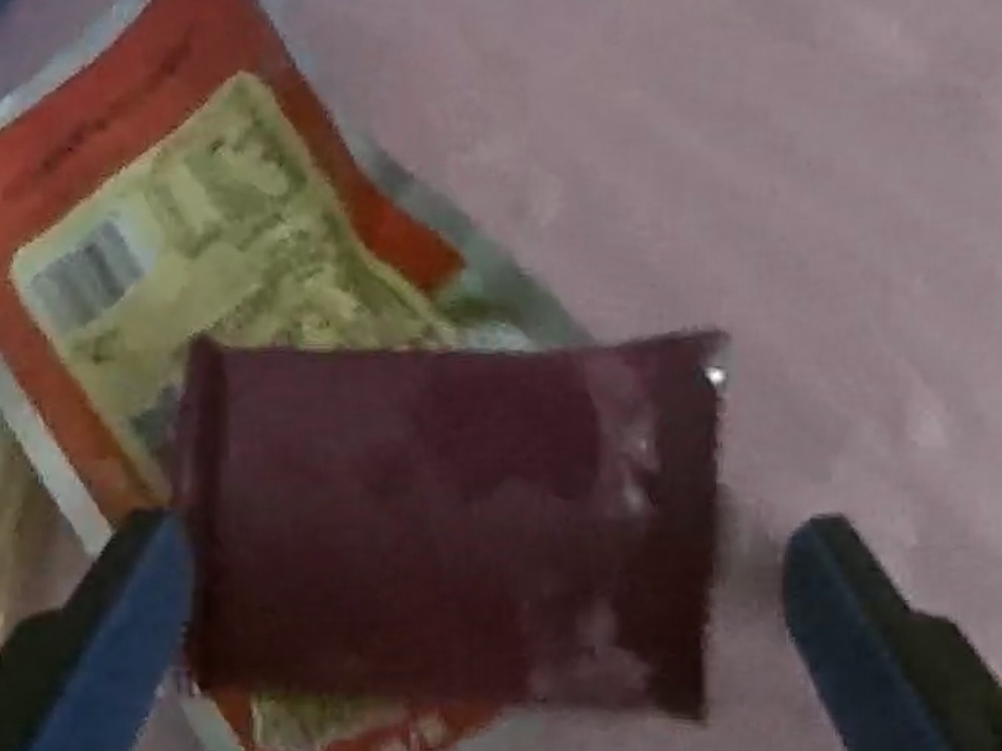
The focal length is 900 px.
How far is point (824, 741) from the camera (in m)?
0.10
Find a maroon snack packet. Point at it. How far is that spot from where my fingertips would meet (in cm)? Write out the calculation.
Where the fingertips would meet: pixel (487, 538), depth: about 12.9 cm
Maroon snack packet: pixel (428, 527), depth: about 11.4 cm
Forward = object depth - fingertip depth = 11.4 - 12.9 = -1.5 cm
Right of the fingertips: about -0.8 cm
Down from the fingertips: about -0.6 cm
Total distance = sqrt(forward^2 + right^2 + down^2) = sqrt((-1.5)^2 + (-0.8)^2 + (-0.6)^2) = 1.8 cm
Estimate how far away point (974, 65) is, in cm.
13.2
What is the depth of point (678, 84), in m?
0.14
